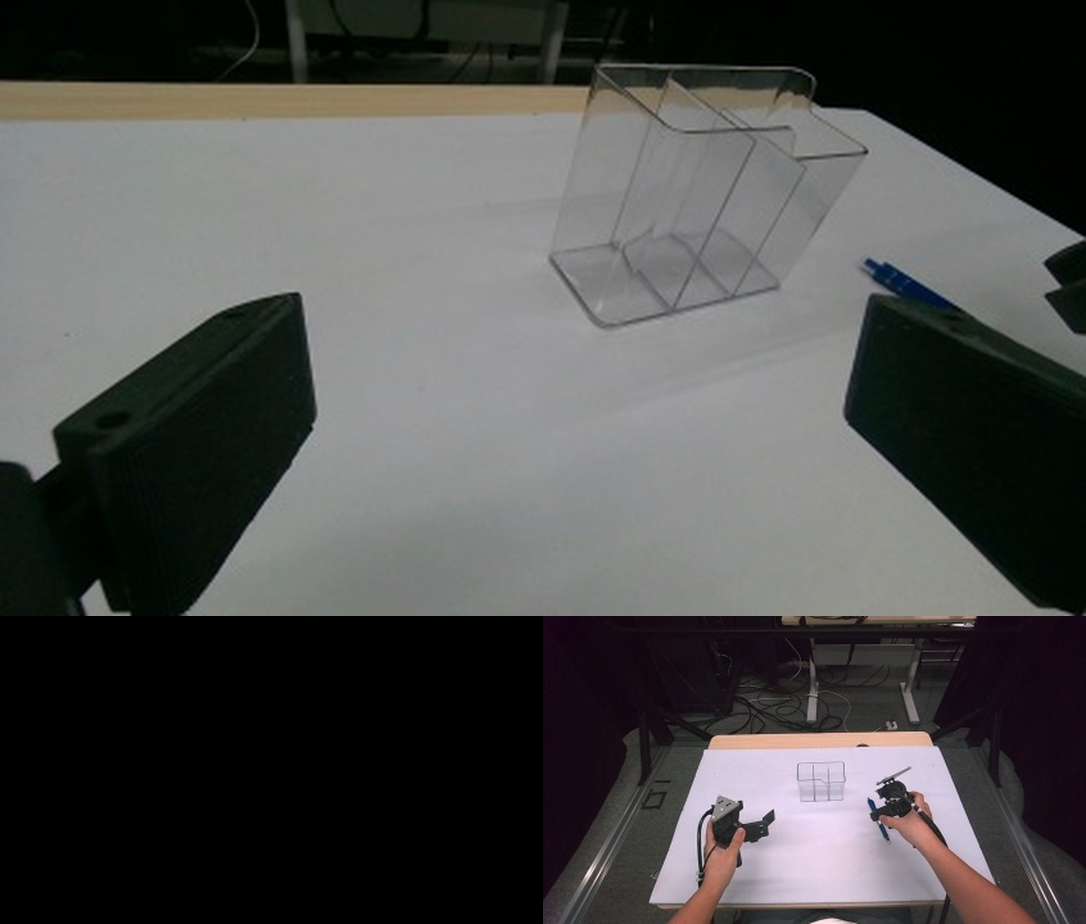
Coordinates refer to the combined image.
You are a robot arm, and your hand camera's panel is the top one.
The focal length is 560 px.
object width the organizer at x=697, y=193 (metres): 0.135
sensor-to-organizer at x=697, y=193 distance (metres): 0.223
